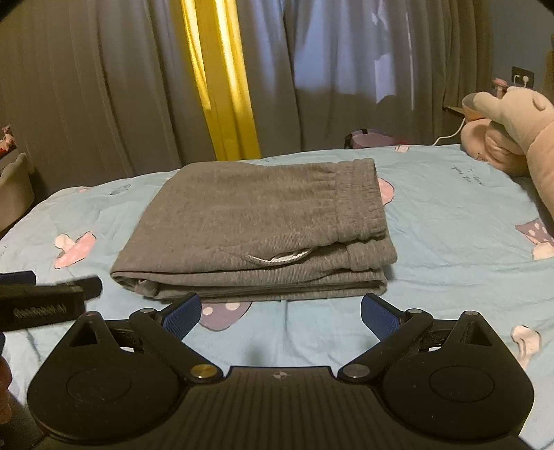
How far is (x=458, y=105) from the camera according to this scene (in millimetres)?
1158

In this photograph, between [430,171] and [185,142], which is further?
[185,142]

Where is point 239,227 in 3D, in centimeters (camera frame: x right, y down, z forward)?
(-4.5, -1.0, 25.4)

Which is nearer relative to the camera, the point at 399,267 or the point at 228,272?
the point at 228,272

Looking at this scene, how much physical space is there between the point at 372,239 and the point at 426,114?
54.52 inches

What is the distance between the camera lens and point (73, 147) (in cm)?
100.0

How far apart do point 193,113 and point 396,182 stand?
105.0 cm

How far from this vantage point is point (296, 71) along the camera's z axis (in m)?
0.990

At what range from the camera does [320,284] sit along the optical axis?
0.238 metres

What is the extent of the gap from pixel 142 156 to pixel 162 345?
132.4 cm

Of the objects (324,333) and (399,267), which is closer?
(324,333)

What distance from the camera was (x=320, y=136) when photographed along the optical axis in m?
1.210

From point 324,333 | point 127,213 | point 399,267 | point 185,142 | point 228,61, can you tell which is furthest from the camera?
point 185,142

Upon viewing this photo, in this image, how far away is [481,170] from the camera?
425 mm

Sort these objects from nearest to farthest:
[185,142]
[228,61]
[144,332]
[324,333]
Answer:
[144,332], [324,333], [228,61], [185,142]

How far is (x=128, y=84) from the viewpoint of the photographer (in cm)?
91.6

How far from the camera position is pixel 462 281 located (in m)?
0.242

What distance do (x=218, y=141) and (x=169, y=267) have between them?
1.099 metres

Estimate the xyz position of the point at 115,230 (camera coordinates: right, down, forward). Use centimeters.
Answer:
(-28.9, -1.2, 37.5)

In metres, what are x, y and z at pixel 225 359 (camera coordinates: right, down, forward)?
(-0.052, 0.108, 0.206)

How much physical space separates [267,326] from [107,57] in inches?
55.91

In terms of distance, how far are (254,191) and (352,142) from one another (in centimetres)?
107.2

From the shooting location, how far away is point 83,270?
0.305 meters
